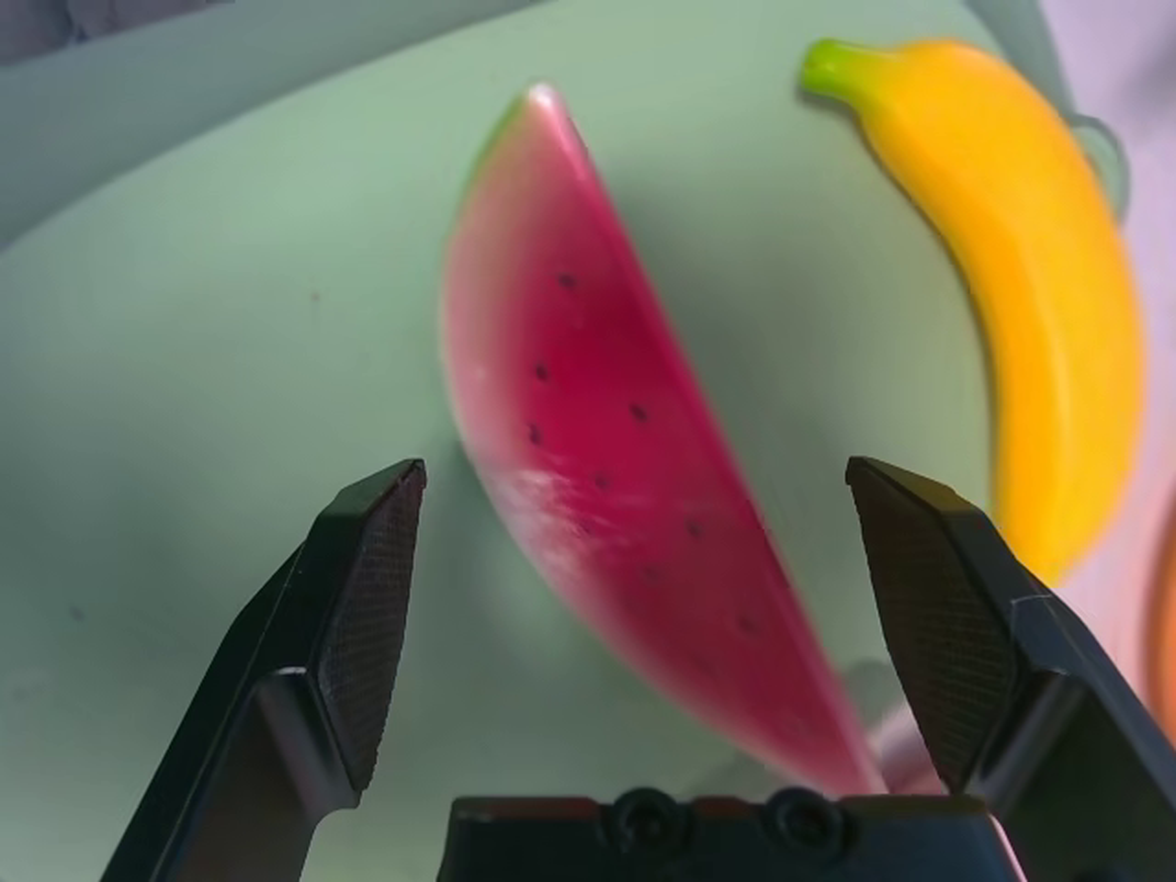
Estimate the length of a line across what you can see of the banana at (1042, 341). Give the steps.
Actual span: about 12.8 cm
Endpoints: (911, 45), (1116, 506)
Span in pixels = sqrt((1116 - 911)^2 + (506 - 45)^2) = 505 px
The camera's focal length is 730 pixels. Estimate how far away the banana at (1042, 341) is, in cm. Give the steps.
Distance = focal length * actual span / span in pixels = 730 * 12.8 / 505 = 18.5 cm
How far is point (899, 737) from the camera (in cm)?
20.0
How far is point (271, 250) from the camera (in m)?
0.141
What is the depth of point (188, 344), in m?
0.136
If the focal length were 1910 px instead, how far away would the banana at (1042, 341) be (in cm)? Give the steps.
Distance = focal length * actual span / span in pixels = 1910 * 12.8 / 505 = 48.4 cm
